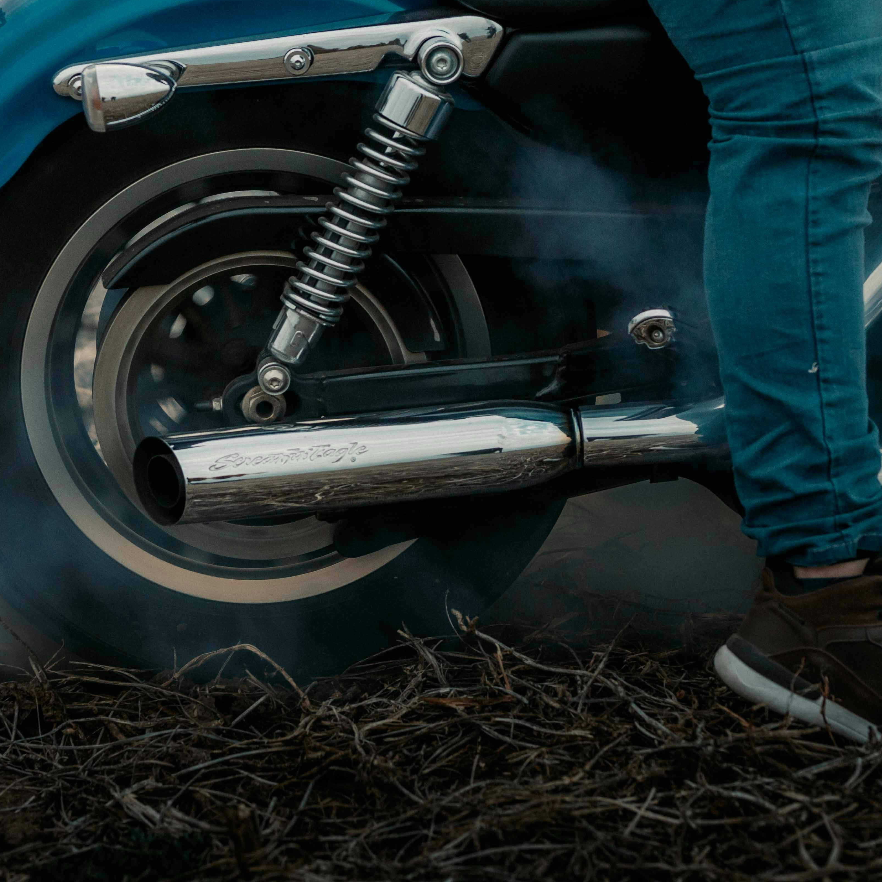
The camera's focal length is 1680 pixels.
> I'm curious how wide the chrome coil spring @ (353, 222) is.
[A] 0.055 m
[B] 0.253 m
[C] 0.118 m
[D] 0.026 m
A
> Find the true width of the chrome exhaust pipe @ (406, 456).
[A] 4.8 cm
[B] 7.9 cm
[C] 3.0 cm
B
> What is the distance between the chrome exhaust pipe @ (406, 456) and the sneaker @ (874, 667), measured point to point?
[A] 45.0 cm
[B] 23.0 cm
A
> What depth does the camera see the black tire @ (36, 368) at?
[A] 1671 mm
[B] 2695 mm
A
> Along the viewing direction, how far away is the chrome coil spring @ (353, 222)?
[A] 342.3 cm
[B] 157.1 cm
B
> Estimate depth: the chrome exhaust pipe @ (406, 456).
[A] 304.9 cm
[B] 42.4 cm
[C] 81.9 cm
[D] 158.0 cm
D
